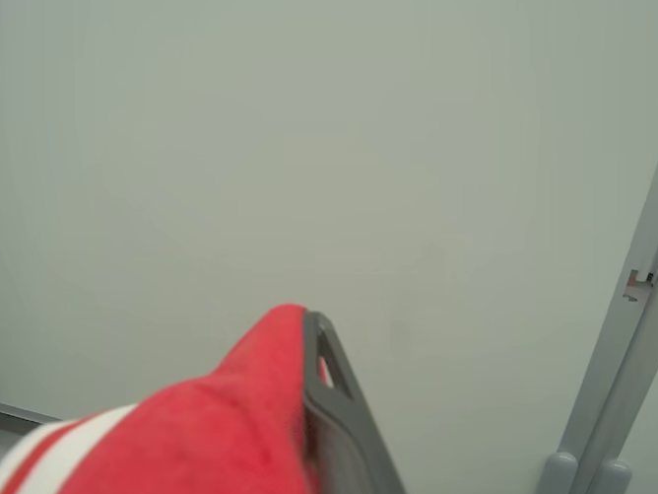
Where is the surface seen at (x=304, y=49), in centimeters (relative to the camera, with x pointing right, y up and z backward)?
(-3.0, 22.9, -60.3)

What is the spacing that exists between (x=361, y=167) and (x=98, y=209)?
38.8cm

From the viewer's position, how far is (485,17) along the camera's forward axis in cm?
56.8

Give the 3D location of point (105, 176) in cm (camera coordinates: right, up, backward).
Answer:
(-31.9, 10.1, -68.3)

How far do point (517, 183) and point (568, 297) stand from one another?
15.6 centimetres

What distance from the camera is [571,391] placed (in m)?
0.64

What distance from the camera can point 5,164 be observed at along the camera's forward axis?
70.6 centimetres

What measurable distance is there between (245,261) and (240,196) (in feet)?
0.29

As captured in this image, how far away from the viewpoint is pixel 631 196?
585mm

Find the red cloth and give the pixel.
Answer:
[184, 493]

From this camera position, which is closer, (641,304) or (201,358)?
(641,304)

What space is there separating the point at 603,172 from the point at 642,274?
134 millimetres

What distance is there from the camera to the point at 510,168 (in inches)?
23.60

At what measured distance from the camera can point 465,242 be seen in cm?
62.4

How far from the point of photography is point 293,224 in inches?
25.76

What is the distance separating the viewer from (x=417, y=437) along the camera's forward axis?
26.81 inches

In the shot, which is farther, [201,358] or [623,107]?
[201,358]
